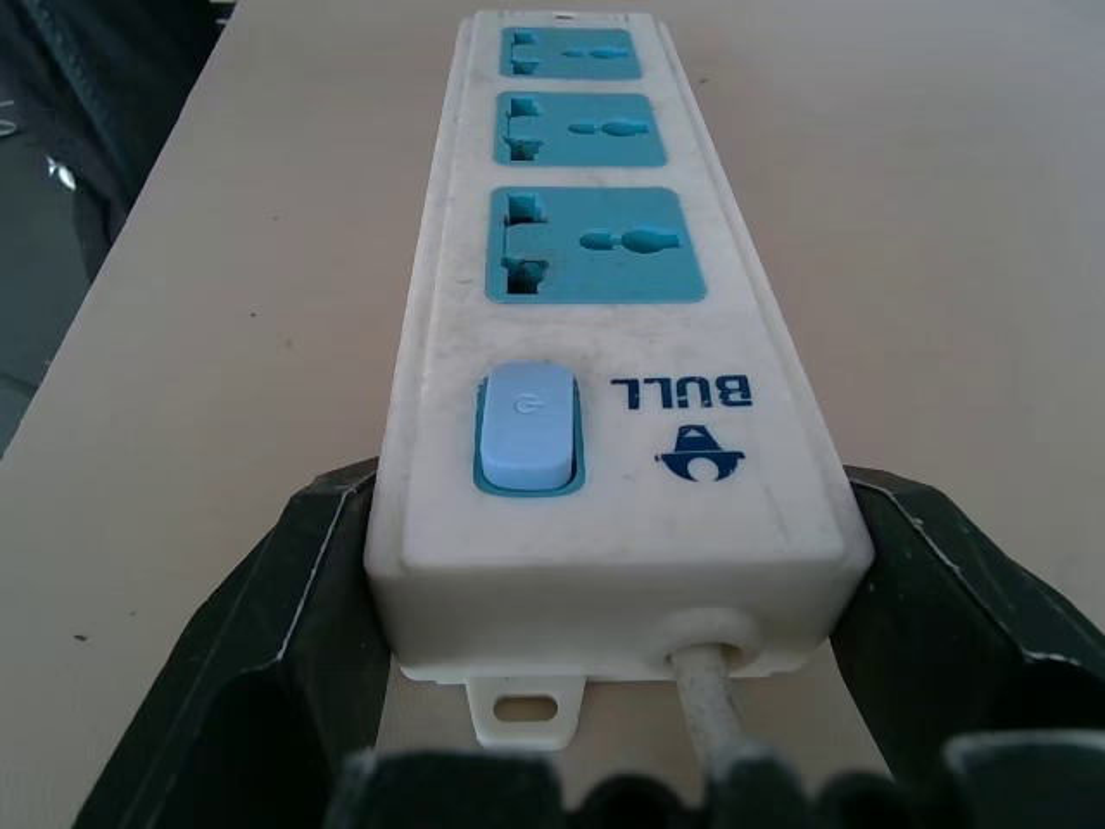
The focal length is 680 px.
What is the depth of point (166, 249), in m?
0.17
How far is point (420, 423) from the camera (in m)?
0.08
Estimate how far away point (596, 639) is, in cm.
7.9
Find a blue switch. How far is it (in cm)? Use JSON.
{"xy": [527, 427], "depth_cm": 7.7}
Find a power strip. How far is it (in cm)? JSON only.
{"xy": [612, 487], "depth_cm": 7.6}
